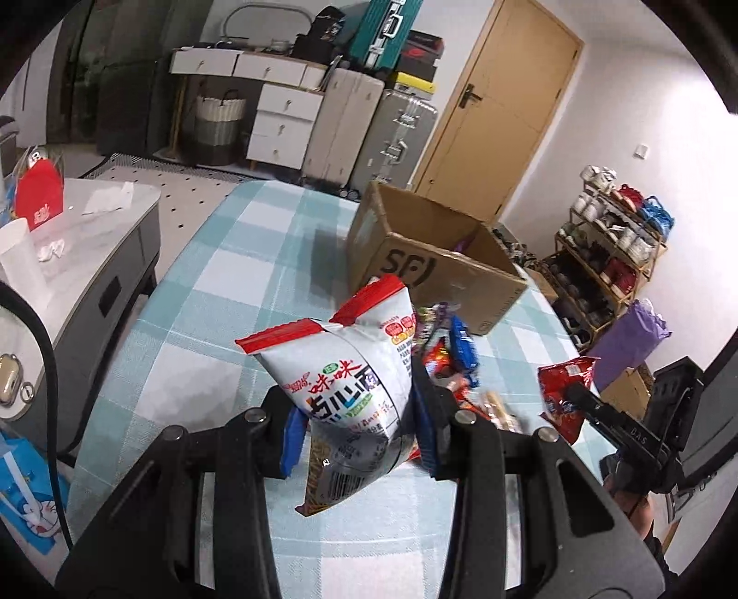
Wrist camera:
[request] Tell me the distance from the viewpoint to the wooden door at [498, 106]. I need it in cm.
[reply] Close to 224.0 cm.
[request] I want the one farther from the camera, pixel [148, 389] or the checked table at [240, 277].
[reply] The checked table at [240, 277], by depth.
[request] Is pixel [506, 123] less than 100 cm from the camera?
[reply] no
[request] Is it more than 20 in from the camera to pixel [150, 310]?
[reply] no
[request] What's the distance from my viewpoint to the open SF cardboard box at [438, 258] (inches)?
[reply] I'd estimate 13.1 in.
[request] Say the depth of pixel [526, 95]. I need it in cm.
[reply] Roughly 212.5 cm from the viewpoint.
